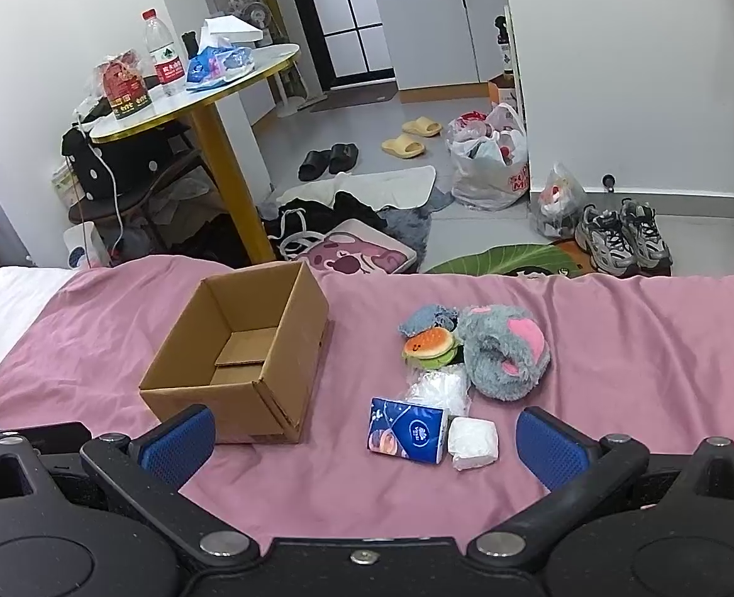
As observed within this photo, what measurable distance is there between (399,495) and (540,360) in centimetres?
18.0

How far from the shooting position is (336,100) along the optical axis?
2927 millimetres

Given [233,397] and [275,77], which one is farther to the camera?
[275,77]

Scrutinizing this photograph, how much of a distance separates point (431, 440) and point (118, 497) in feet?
1.174

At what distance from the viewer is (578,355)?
44.4 cm

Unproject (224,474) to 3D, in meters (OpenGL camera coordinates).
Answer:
(-0.147, -0.183, -0.447)

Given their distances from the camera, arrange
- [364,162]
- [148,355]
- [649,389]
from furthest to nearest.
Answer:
[364,162] > [148,355] > [649,389]

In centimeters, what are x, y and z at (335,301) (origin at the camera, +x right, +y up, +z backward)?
(-4.1, -0.3, -61.4)

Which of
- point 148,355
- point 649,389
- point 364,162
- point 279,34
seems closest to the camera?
point 649,389

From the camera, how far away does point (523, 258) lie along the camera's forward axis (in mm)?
1284

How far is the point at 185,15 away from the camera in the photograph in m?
1.414

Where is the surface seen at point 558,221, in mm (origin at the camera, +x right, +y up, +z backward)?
(548, 219, -1252)

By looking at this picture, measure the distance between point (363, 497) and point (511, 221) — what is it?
3.995ft

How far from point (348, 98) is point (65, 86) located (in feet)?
6.301

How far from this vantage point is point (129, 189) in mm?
1354

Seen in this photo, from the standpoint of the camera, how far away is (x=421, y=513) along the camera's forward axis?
0.365m

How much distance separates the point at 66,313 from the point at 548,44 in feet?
4.531

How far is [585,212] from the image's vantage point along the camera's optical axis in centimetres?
121.2

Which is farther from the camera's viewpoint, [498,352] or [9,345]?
[9,345]

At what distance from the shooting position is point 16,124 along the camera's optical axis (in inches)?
48.32

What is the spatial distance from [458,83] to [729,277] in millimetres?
2257

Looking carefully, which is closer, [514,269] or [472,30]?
[514,269]

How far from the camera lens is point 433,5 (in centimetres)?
210.4
